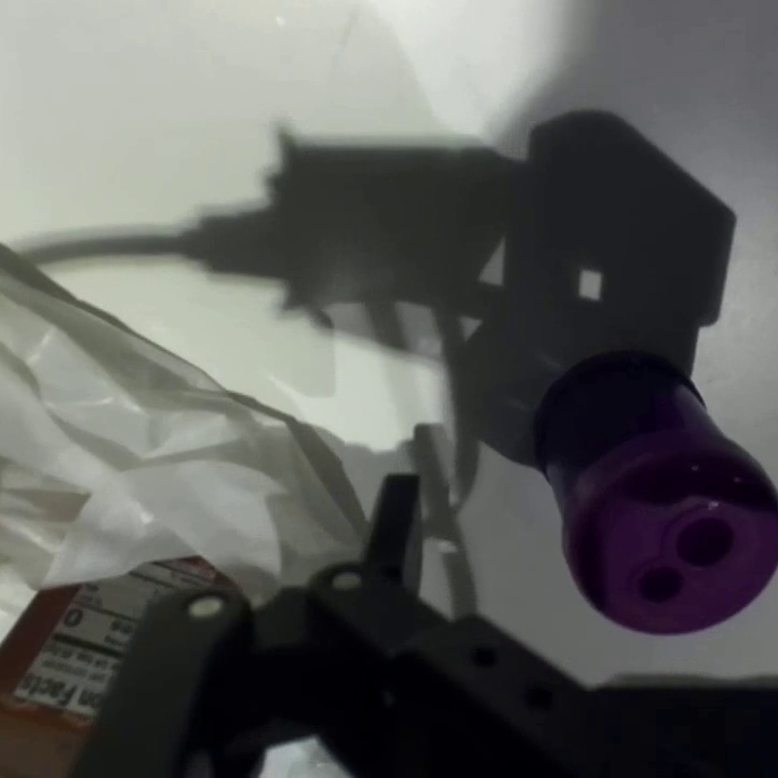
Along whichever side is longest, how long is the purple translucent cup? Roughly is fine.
The real-world length of the purple translucent cup comes to approximately 7 cm.
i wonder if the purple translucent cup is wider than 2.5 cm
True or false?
True
